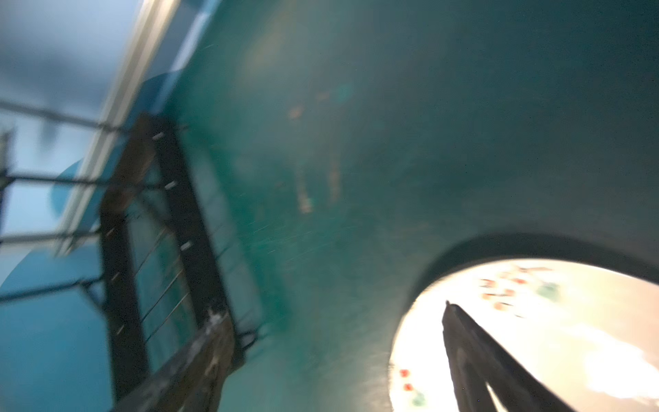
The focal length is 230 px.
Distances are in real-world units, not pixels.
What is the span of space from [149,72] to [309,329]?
0.508 m

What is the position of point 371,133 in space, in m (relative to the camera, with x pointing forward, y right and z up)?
(0.222, 0.038, 0.051)

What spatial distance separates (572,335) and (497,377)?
0.125 m

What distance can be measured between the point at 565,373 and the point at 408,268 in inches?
4.05

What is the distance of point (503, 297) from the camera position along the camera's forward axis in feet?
0.503

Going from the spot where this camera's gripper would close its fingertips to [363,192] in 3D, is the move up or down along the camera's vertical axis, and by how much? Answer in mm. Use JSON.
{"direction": "up", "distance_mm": 47}

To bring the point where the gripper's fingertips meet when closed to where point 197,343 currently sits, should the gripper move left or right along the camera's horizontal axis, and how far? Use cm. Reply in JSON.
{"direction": "left", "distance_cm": 4.2}

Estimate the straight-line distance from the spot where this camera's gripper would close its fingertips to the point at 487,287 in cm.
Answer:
12.4

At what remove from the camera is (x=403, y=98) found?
206 mm

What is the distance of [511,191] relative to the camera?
160 millimetres

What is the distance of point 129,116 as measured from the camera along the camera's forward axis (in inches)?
17.91

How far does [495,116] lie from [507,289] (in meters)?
0.112

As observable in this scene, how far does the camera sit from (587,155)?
0.140 m

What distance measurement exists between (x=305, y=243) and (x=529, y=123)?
218 mm

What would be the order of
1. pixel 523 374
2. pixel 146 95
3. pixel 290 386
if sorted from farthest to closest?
pixel 146 95, pixel 290 386, pixel 523 374

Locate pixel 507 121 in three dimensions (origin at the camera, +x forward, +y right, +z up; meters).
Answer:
(0.163, 0.124, 0.045)

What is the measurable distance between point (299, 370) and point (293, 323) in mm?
46

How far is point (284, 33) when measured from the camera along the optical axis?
29.7 centimetres

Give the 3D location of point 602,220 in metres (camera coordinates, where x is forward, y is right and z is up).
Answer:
(0.135, 0.159, -0.018)

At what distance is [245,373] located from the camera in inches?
12.09

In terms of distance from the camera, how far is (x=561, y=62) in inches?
5.85

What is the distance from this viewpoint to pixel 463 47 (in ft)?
0.593

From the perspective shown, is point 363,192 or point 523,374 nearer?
point 523,374

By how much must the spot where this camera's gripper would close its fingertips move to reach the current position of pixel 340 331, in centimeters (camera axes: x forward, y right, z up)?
(13.6, 1.0, -8.3)

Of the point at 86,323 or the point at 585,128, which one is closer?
the point at 585,128

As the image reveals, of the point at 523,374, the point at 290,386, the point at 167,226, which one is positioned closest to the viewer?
the point at 523,374

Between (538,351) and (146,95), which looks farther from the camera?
(146,95)
